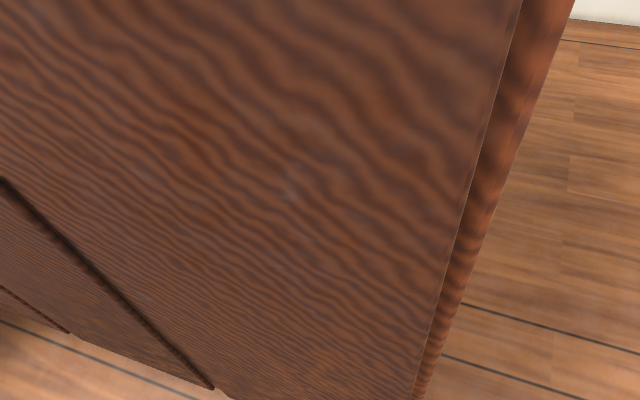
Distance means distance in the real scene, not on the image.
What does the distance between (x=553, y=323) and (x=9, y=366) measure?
123.2cm

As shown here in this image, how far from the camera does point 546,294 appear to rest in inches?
41.80

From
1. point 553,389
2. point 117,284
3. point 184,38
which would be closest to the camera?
point 184,38

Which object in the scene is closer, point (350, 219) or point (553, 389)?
point (350, 219)

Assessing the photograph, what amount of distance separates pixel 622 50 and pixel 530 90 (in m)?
1.698

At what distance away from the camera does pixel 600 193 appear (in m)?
1.206

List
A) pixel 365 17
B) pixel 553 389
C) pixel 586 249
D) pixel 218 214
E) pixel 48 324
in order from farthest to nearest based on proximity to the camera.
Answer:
pixel 586 249, pixel 48 324, pixel 553 389, pixel 218 214, pixel 365 17

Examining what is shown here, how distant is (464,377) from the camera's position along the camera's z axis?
3.192 feet

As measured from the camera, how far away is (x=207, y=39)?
0.168m

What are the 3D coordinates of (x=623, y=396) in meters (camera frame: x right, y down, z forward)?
(0.602, 0.390, 0.926)

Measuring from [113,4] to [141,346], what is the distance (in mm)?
743

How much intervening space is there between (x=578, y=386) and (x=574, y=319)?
0.473ft

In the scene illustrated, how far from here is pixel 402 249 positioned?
0.236 m

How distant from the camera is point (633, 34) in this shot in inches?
61.37

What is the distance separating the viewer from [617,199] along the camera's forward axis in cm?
119.1

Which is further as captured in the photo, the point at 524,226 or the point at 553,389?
the point at 524,226

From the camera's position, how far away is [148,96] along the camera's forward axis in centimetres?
20.9

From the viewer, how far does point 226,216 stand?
278 mm

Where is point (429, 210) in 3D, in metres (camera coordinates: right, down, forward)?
(0.047, 0.005, 0.202)

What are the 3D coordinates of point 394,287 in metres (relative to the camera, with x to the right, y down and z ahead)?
(0.044, 0.051, 0.274)

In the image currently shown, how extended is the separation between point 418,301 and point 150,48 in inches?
7.77

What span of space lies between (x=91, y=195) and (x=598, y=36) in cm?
174.4

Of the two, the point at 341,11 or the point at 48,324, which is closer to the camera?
the point at 341,11
